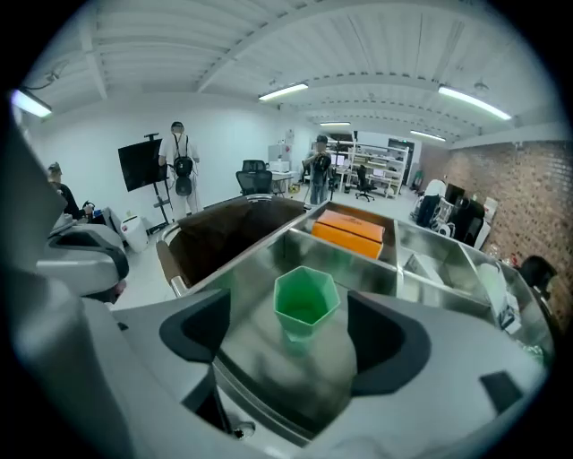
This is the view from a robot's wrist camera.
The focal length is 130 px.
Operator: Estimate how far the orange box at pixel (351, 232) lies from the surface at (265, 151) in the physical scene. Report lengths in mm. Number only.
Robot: 4083
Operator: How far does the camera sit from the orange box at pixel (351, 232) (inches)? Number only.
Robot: 10.3
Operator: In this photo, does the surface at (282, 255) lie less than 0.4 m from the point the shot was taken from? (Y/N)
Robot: Y
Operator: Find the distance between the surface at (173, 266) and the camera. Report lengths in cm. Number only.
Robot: 19.3
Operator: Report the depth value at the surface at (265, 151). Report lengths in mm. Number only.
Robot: 3597
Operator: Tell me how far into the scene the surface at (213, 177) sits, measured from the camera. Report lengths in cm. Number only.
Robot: 284.2
